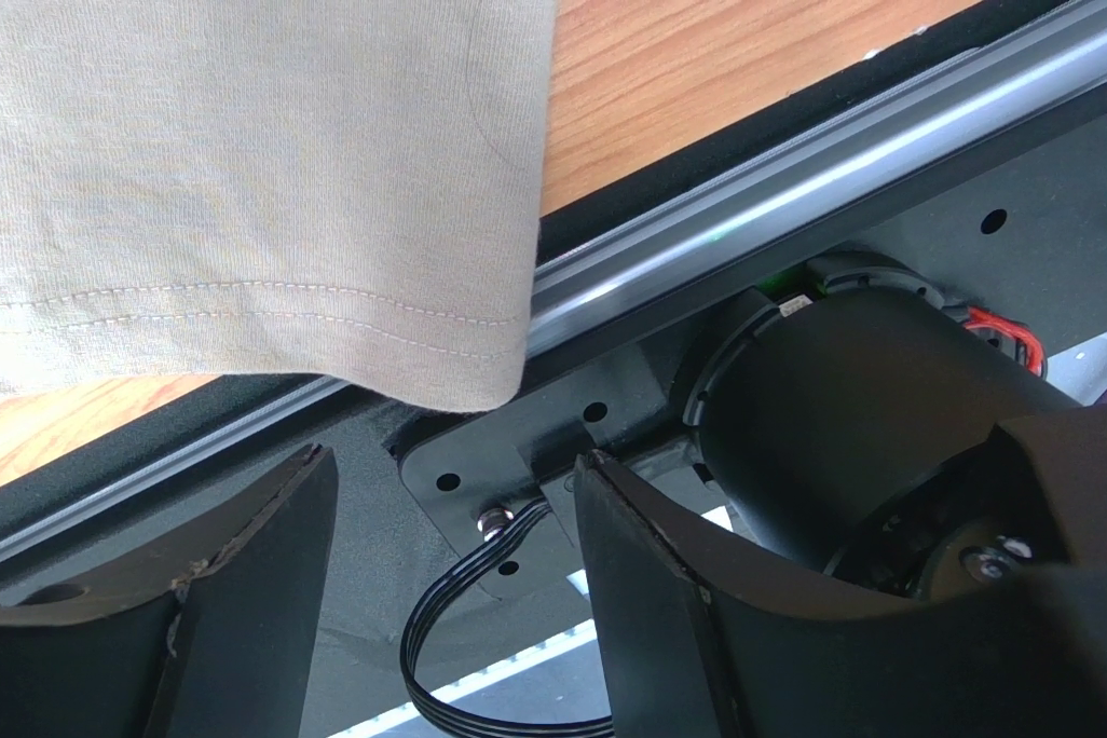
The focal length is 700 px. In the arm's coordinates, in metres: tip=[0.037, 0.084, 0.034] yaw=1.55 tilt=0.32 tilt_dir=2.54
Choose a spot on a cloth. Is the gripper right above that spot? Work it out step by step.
Cloth: at (117, 187)
Where the gripper would land: (436, 399)
Offset right in the picture ≈ -0.058 m
Offset up in the picture ≈ 0.056 m
Picture right, in the arm's axes = (cos(yaw), sin(yaw)) = (cos(1.55), sin(1.55)) = (0.021, 1.000)
Picture up, in the arm's axes = (-sin(yaw), cos(yaw)) = (-1.000, 0.021)
Move = offset right * picture right + offset up * picture up = -0.058 * (0.021, 1.000) + 0.056 * (-1.000, 0.021) = (-0.057, -0.057) m
Target = tip + move = (0.037, 0.084) + (-0.057, -0.057) = (-0.020, 0.027) m
Distance to move = sqrt((-0.057)^2 + (-0.057)^2) = 0.081 m
Lined up (within 0.02 m)? 0.081 >= 0.02, so no
